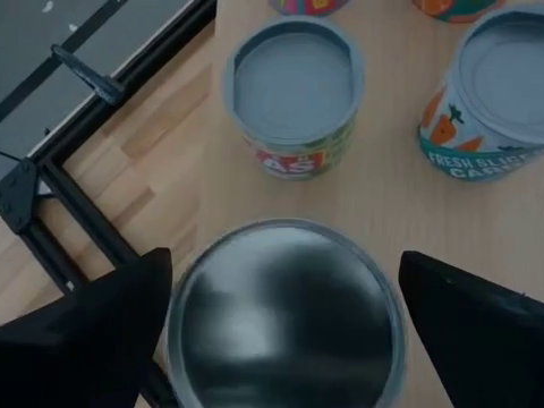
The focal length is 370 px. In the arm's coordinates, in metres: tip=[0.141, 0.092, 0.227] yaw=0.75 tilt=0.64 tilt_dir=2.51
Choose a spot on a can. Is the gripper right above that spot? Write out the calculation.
Can: at (526, 96)
Where the gripper would land: (303, 289)
Error right in the image ≈ 0.098 m
Error up in the image ≈ 0.076 m
Image right, in the arm's axes = (cos(yaw), sin(yaw)) = (cos(0.75), sin(0.75)) = (0.732, 0.682)
Image up, in the arm's axes = (-sin(yaw), cos(yaw)) = (-0.682, 0.732)
Move = error right · image right + error up · image up = 0.098 · (0.732, 0.682) + 0.076 · (-0.682, 0.732) = (0.020, 0.122) m
Goal = tip + move = (0.141, 0.092) + (0.020, 0.122) = (0.161, 0.214) m
Distance to move = √(0.020² + 0.122²) = 0.124 m
Lined up (within 0.02 m)? 0.124 ≥ 0.02, so no
